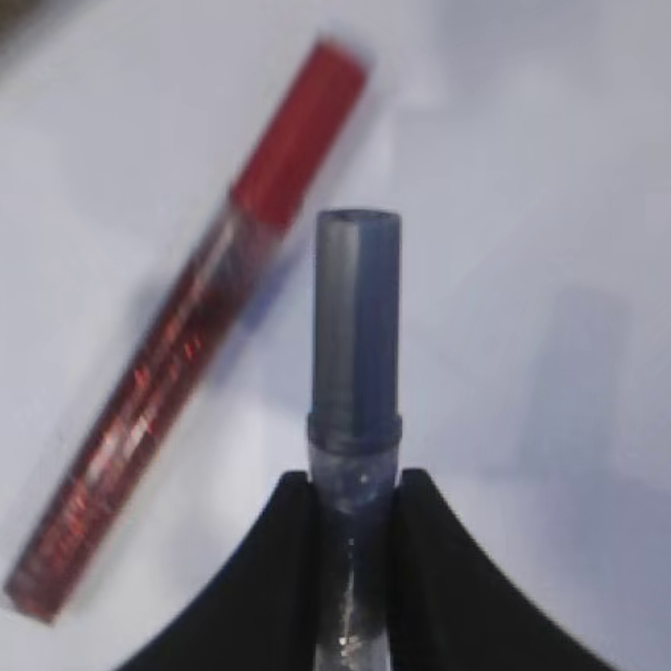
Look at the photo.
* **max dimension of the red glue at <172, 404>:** 14.6 cm
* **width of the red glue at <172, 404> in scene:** 1.6 cm
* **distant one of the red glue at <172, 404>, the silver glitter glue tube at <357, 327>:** the red glue
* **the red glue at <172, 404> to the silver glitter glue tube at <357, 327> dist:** 8.2 cm
